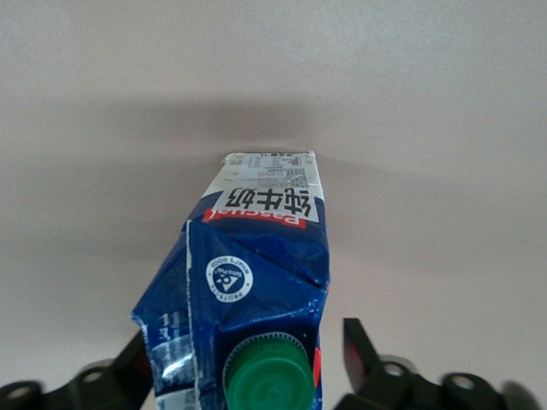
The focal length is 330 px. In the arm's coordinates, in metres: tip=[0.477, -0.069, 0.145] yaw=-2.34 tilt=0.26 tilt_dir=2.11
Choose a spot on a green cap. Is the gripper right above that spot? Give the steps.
Green cap: at (268, 376)
Spot straight below the gripper: (272, 213)
Error right in the image ≈ 0.012 m
Error up in the image ≈ 0.027 m (measured in the arm's xy plane; from this camera angle, the point appears below the landing spot)
Image right, in the arm's axes = (cos(yaw), sin(yaw)) = (cos(-2.34), sin(-2.34)) = (-0.696, -0.718)
Image up, in the arm's axes = (-sin(yaw), cos(yaw)) = (0.718, -0.696)
Move = error right × image right + error up × image up = 0.012 × (-0.696, -0.718) + 0.027 × (0.718, -0.696) = (0.011, -0.027) m
Target = tip + move = (0.477, -0.069) + (0.011, -0.027) = (0.488, -0.096) m
Distance to move = √(0.011² + (-0.027)²) = 0.029 m
Lined up (within 0.02 m)? 0.029 ≥ 0.02, so no
